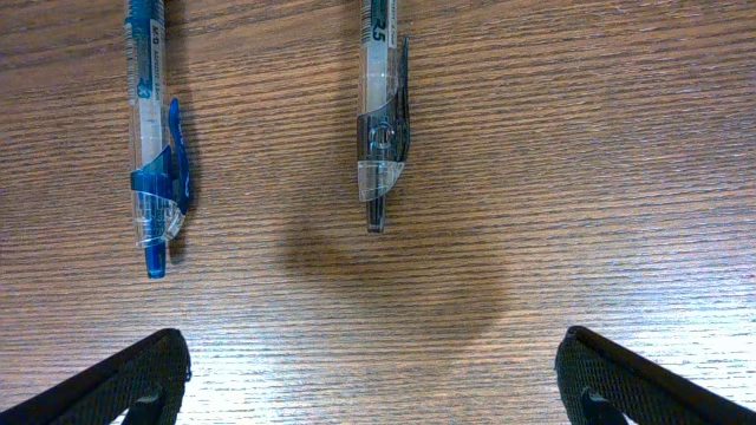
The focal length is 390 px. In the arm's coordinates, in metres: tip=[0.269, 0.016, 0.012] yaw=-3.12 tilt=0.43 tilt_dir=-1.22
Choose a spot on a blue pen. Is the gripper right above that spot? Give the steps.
Blue pen: pixel (161, 189)
Spot straight below the gripper: (387, 320)
Gap right in the image: about -0.068 m
Gap up in the image: about 0.039 m
Image right, in the arm's axes = (cos(yaw), sin(yaw)) = (cos(-3.12), sin(-3.12)) = (-1.000, -0.022)
Image up, in the arm's axes = (-sin(yaw), cos(yaw)) = (0.022, -1.000)
Move = gap right * image right + gap up * image up = -0.068 * (-1.000, -0.022) + 0.039 * (0.022, -1.000) = (0.069, -0.038) m
Target = tip + move = (0.269, 0.016) + (0.069, -0.038) = (0.338, -0.022) m
Length of the move = sqrt(0.069^2 + (-0.038)^2) = 0.079 m
Lined up (within 0.02 m)? 0.079 >= 0.02, so no
